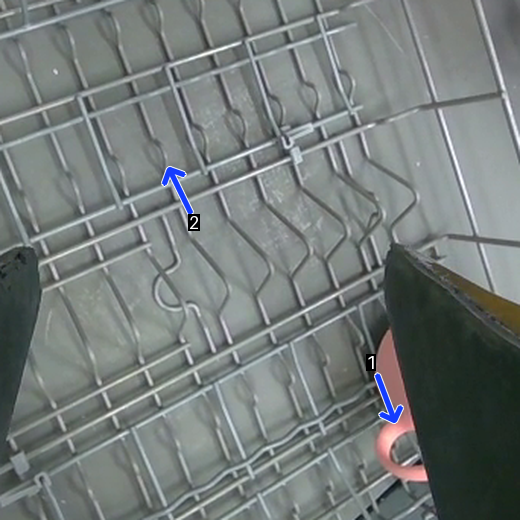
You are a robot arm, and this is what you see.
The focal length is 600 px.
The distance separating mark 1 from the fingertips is 0.318 m.
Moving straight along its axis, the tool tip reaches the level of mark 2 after 0.170 m.
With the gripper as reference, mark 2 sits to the left.
